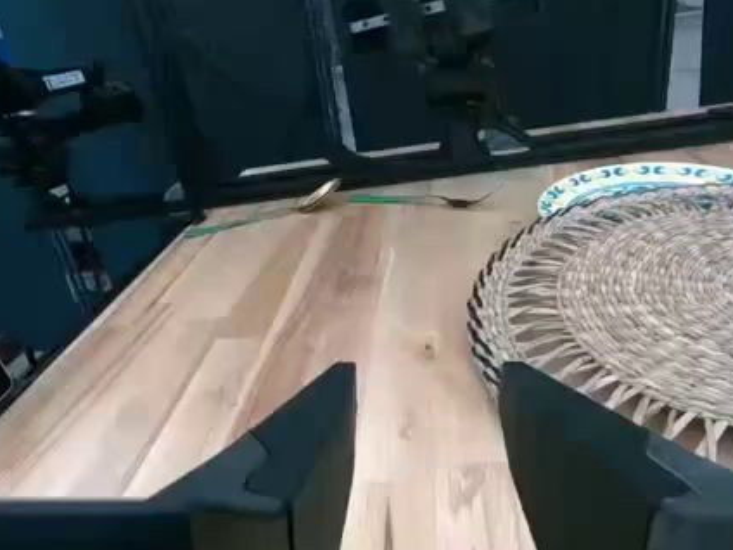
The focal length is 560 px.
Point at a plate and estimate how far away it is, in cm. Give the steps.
Location: (609, 180)
Opposite edges: (541, 196), (726, 167)
Apparent span = sqrt((726 - 541)^2 + (196 - 167)^2) = 187 px
Real span ≈ 20.1 cm
Distance from the camera = focal length * real span / apparent span = 560 * 20.1 / 187 = 60.2 cm
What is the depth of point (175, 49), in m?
0.690
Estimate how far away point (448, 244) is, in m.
0.538
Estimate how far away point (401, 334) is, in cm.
41.1
